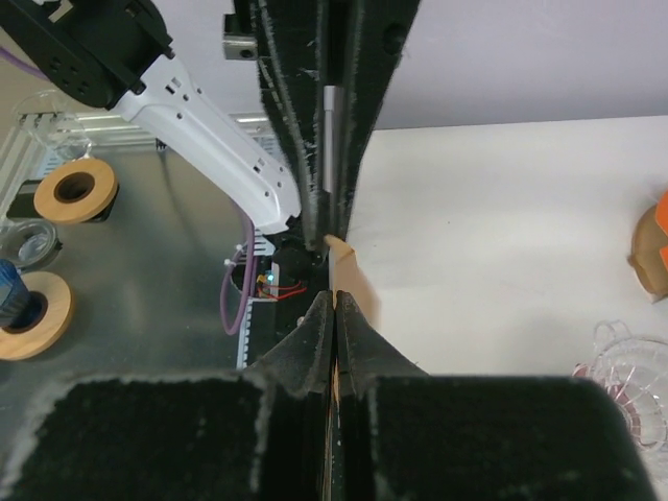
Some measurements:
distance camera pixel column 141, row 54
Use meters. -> It's about 0.335 m away.
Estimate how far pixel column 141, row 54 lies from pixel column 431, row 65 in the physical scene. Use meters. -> About 0.471 m, straight-line.
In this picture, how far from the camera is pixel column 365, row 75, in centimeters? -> Roughly 13.5 cm.
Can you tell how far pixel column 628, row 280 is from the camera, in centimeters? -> 55.7 cm or so.
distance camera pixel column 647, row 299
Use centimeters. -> Close to 54.2 cm.
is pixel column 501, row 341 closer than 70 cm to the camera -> Yep.
